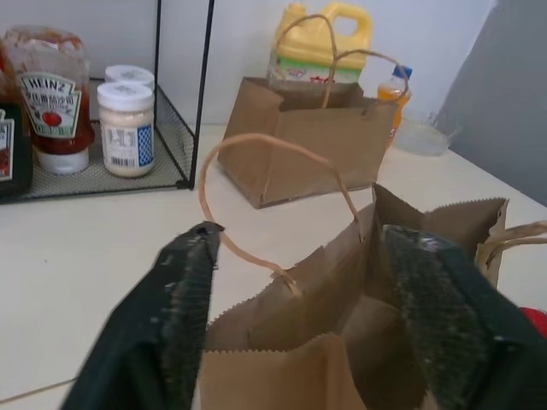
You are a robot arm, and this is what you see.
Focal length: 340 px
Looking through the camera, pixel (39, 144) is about 37 centimetres away.
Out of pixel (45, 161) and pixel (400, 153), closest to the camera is pixel (45, 161).
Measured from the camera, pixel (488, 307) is 6 centimetres away.
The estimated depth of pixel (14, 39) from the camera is 32 centimetres.
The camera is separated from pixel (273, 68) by 49 centimetres.
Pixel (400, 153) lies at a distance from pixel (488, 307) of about 68 centimetres.
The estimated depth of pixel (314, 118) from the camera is 39 centimetres.
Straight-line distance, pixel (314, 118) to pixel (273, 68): 16 centimetres.
